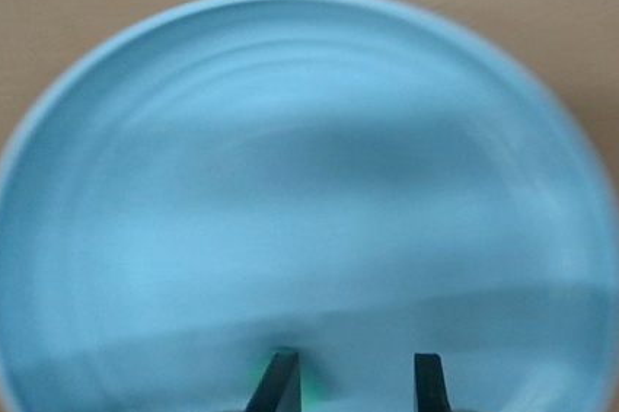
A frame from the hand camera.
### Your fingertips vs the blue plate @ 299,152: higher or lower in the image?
lower

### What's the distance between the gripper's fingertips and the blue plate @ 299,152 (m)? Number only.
0.073

